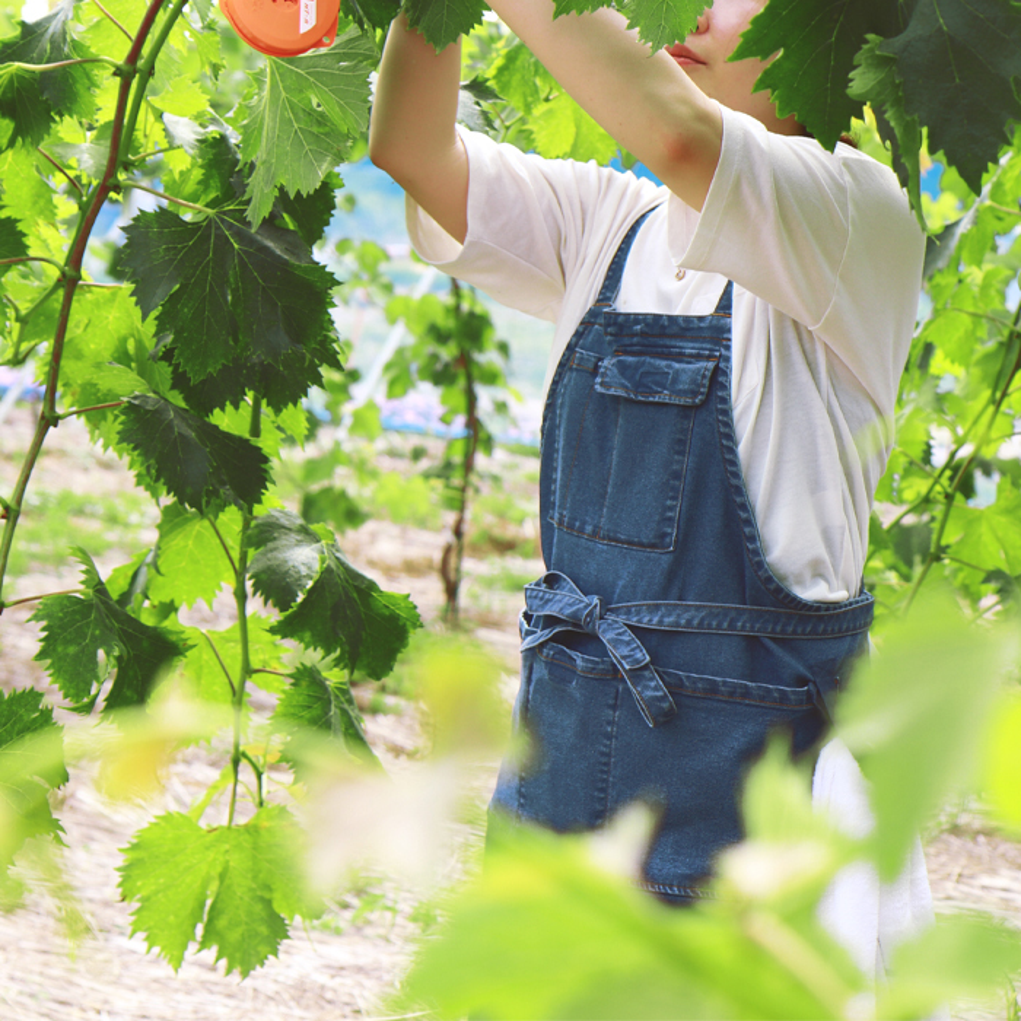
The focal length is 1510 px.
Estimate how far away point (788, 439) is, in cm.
153.1
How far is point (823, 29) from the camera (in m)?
1.018
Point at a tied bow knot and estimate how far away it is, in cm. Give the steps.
Position in the image: (604, 626)
Endpoints: (533, 582), (676, 709)
Span in pixels = sqrt((676 - 533)**2 + (709 - 582)**2) = 191 px
Actual span ~ 19.8 cm
Depth = focal length * actual span / span in pixels = 1510 * 19.8 / 191 = 156.5 cm
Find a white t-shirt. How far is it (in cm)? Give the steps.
Position in the image: (783, 305)
Endpoints: (464, 130), (888, 423)
Span in pixels = sqrt((888 - 464)**2 + (423 - 130)**2) = 515 px
Actual span ~ 52.4 cm
Depth = focal length * actual span / span in pixels = 1510 * 52.4 / 515 = 153.6 cm
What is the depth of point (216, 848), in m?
1.403
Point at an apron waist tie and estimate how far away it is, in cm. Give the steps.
Position in the image: (673, 620)
Endpoints: (521, 643), (868, 626)
Span in pixels = sqrt((868 - 521)**2 + (643 - 626)**2) = 347 px
Actual span ~ 35.4 cm
Depth = focal length * actual span / span in pixels = 1510 * 35.4 / 347 = 154.0 cm
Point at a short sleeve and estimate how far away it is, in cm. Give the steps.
Position in the image: (811, 242)
Endpoints: (721, 155), (910, 336)
Span in pixels = sqrt((910 - 721)**2 + (336 - 155)**2) = 262 px
Actual span ~ 24.6 cm
Depth = focal length * actual span / span in pixels = 1510 * 24.6 / 262 = 141.8 cm
